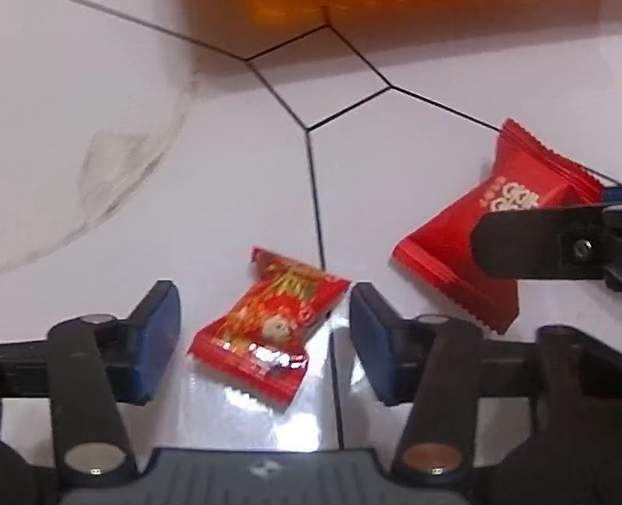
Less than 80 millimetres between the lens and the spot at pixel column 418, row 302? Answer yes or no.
no
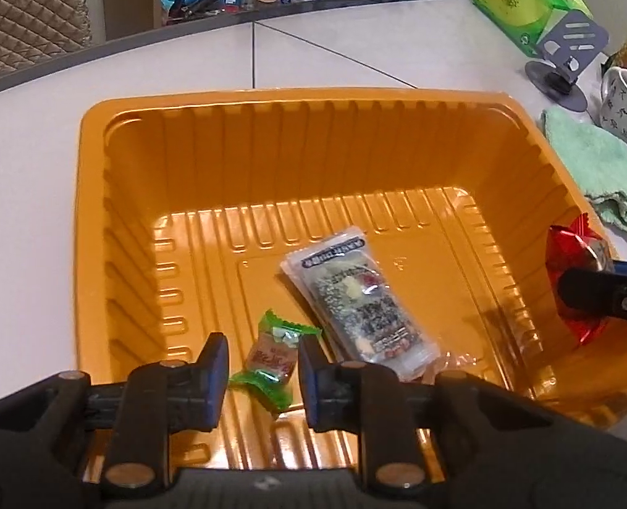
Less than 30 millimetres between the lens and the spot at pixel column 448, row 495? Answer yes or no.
no
